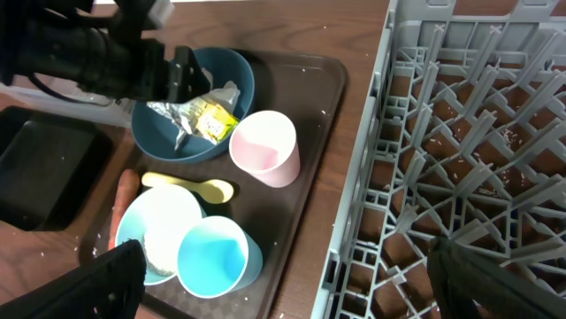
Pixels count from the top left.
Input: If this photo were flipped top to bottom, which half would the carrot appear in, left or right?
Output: left
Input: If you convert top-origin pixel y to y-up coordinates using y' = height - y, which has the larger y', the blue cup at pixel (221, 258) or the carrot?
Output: the carrot
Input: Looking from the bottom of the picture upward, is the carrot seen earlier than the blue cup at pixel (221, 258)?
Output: no
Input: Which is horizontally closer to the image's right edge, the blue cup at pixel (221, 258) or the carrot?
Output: the blue cup
